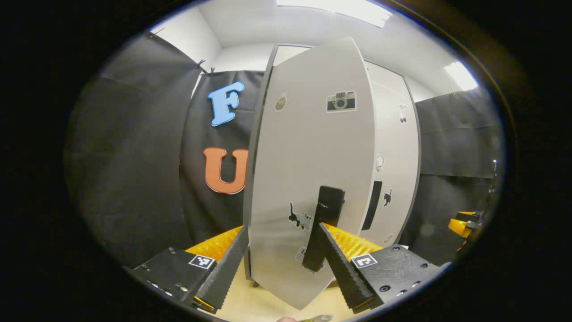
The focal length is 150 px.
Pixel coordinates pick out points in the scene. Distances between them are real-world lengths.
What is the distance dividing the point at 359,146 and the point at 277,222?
20.1cm

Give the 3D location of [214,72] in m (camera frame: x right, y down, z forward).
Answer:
(-0.533, -0.777, 0.766)

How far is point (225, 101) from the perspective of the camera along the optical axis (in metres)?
0.77

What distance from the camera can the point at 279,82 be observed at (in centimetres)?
27.9

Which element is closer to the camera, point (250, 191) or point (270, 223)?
point (270, 223)

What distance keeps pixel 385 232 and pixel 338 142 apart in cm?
38.0

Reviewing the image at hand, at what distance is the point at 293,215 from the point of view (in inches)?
8.49

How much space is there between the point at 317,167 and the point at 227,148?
71.1 centimetres

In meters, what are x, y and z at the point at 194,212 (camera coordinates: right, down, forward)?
(-0.596, 0.365, 0.747)

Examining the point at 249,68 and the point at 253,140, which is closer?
the point at 253,140

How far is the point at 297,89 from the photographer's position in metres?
0.24

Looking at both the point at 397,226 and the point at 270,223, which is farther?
the point at 397,226

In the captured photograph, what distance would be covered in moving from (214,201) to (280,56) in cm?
88.6

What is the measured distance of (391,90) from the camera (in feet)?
1.04

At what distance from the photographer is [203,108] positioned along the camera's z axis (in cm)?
75.0

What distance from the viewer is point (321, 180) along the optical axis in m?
0.18

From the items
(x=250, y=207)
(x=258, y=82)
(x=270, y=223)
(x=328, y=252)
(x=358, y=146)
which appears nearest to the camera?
(x=328, y=252)

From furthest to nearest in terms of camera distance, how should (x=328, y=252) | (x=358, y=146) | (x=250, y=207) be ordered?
(x=250, y=207) → (x=358, y=146) → (x=328, y=252)

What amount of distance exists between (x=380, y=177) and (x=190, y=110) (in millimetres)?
1022

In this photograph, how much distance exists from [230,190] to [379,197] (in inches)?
28.98

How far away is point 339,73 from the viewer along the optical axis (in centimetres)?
16.8

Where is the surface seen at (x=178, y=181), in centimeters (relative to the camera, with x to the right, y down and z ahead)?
(-61.6, 11.8, 64.4)

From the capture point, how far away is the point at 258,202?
28.6 centimetres
